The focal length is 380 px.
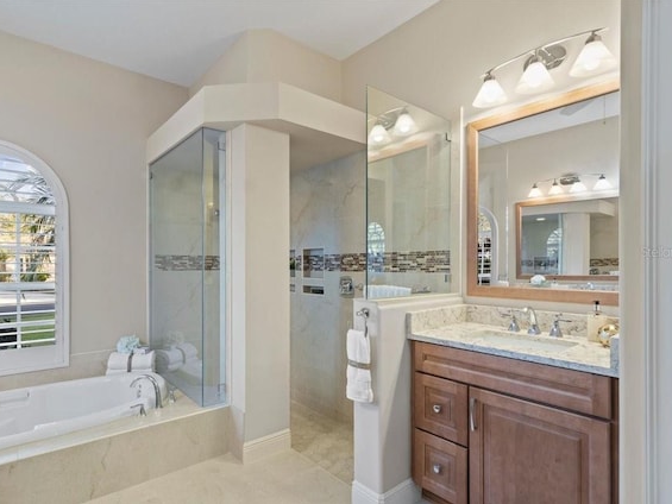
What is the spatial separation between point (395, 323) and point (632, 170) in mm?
1145

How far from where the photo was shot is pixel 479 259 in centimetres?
230

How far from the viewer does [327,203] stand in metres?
3.28

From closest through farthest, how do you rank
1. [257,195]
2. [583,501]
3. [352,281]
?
[583,501], [257,195], [352,281]

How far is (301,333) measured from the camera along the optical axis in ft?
11.8

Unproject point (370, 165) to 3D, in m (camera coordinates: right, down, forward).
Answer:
(0.18, -0.46, 2.07)

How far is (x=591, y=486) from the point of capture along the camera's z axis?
4.63 ft

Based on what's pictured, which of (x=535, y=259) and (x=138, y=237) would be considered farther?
(x=138, y=237)

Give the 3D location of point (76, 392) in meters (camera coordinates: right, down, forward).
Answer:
(-1.90, 1.03, 2.73)

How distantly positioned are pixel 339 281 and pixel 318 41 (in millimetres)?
1868

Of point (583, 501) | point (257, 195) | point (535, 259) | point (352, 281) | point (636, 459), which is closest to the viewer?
point (636, 459)

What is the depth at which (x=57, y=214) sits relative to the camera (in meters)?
2.91

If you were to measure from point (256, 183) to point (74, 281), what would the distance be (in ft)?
5.81

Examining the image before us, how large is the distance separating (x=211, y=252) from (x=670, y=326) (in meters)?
2.38

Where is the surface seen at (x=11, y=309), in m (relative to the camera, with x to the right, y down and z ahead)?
(-2.36, 0.42, 2.69)

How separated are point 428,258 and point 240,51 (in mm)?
2011

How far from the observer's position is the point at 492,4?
2.22 meters

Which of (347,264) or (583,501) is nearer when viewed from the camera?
(583,501)

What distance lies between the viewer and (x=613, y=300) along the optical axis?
1.82 metres

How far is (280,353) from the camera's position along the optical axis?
8.53 feet

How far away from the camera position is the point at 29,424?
2520 millimetres

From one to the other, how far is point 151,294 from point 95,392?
0.88 metres

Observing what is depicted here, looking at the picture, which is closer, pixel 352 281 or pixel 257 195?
pixel 257 195
